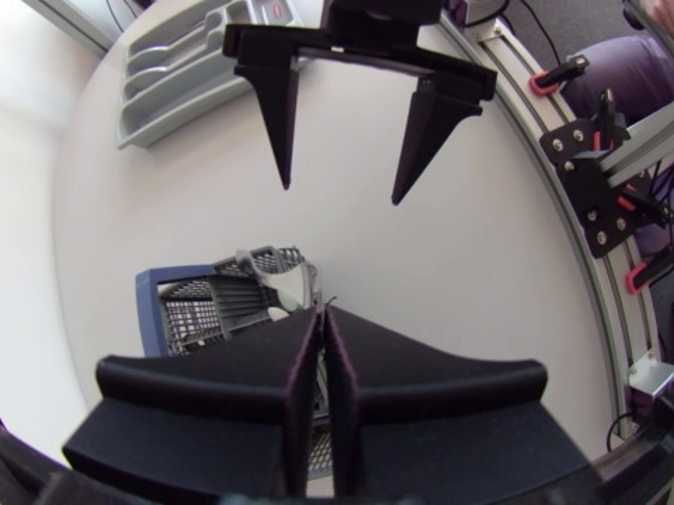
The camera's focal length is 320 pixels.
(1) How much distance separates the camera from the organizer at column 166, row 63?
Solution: 47.6 cm.
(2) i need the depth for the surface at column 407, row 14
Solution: 9.6 cm.
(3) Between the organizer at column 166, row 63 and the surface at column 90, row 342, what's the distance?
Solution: 56.8 cm.
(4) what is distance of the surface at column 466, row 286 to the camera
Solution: 34.6 cm.
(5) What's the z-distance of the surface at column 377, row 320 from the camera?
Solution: 36.4 cm.
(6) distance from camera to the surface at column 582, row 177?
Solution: 27.3 cm.
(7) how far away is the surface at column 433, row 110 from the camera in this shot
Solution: 15.9 cm.
